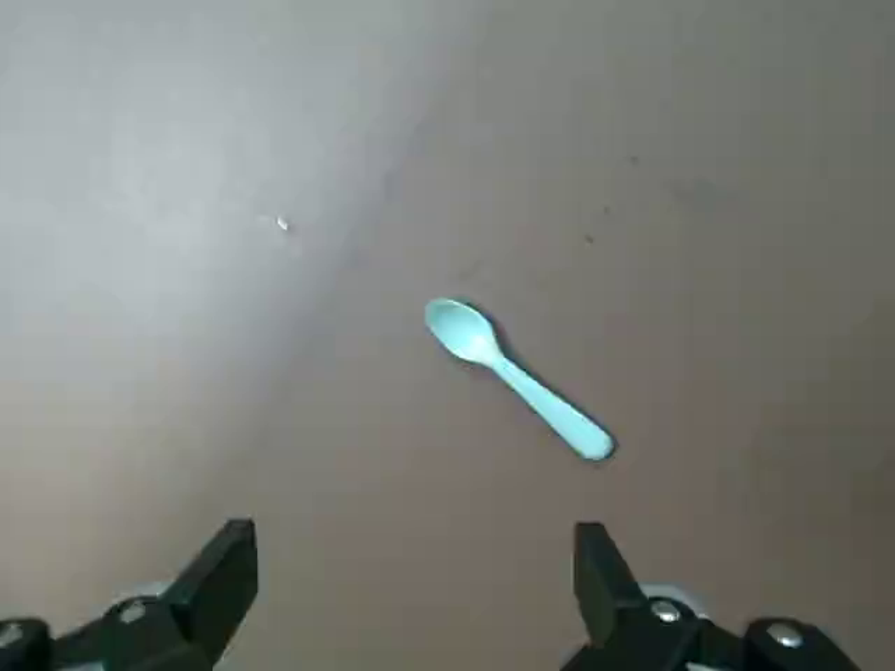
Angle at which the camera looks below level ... 75°
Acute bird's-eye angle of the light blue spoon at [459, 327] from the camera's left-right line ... 42°
